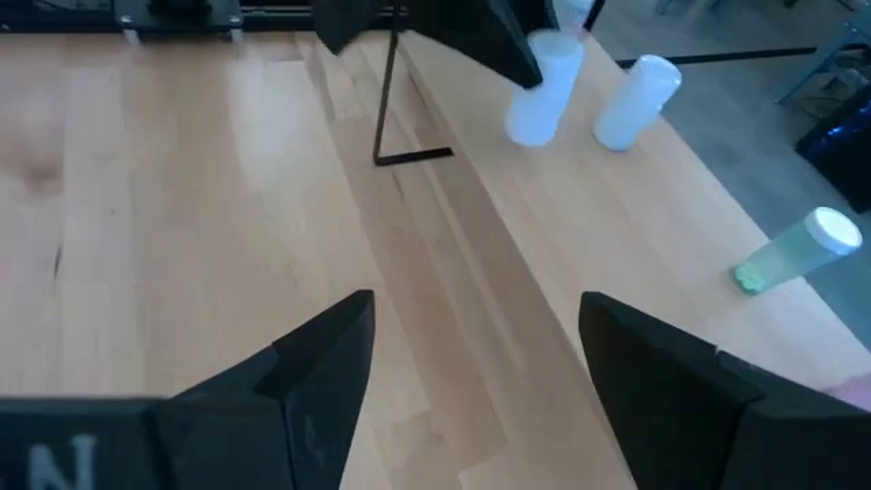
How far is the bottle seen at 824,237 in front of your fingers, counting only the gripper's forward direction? roughly 12.6 cm
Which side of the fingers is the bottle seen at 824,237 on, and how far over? right: 20.0 cm
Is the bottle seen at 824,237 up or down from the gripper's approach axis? down
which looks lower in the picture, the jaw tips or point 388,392 point 388,392
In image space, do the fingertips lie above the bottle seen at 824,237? no
